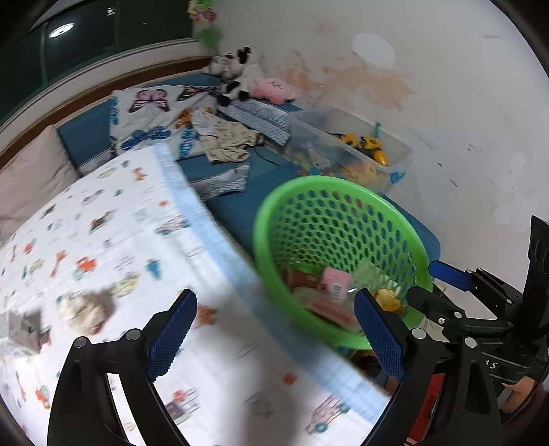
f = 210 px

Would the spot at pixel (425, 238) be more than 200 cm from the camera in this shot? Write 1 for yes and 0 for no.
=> 0
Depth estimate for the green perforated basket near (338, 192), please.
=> around 35.1 cm
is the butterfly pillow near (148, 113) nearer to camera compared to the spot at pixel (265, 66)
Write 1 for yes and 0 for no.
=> 1
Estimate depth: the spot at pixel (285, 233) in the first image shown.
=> around 37.6 cm
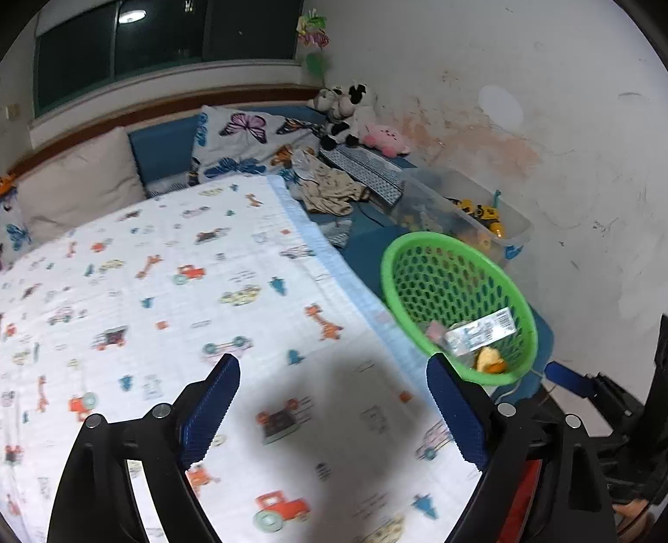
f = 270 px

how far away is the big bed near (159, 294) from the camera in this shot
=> around 27.8 cm
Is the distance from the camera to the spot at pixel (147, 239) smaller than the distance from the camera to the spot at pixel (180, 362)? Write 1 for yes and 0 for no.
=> 0
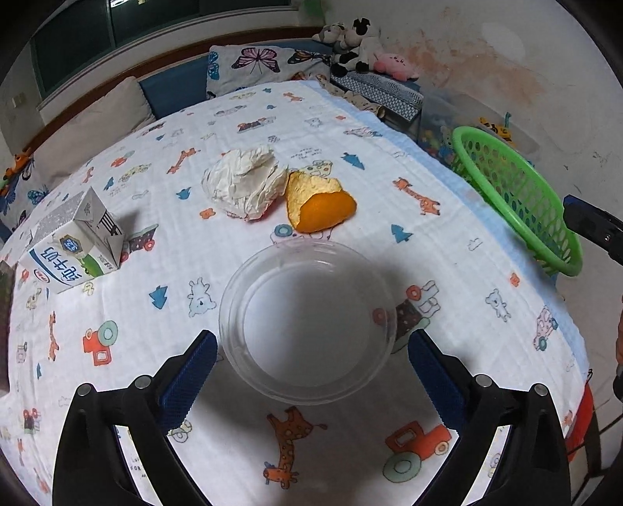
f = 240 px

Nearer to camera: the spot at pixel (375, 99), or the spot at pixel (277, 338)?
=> the spot at pixel (277, 338)
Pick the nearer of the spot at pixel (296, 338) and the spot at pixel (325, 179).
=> the spot at pixel (296, 338)
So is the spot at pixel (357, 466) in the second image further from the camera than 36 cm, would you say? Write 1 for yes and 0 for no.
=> 0
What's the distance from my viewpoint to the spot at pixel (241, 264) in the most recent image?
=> around 15.7 cm
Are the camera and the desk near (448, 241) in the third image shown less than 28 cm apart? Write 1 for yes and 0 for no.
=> 1
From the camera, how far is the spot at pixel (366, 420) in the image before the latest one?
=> around 21.1 cm
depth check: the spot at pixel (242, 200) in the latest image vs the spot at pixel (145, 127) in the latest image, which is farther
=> the spot at pixel (145, 127) in the latest image
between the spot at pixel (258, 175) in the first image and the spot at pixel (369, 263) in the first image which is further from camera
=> the spot at pixel (258, 175) in the first image
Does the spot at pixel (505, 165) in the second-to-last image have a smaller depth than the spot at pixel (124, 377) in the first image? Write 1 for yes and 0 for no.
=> 0
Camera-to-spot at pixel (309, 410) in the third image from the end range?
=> around 14.4 cm
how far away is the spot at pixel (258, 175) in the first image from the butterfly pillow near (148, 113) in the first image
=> around 64.5 cm
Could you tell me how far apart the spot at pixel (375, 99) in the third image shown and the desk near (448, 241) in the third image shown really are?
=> around 100.3 cm
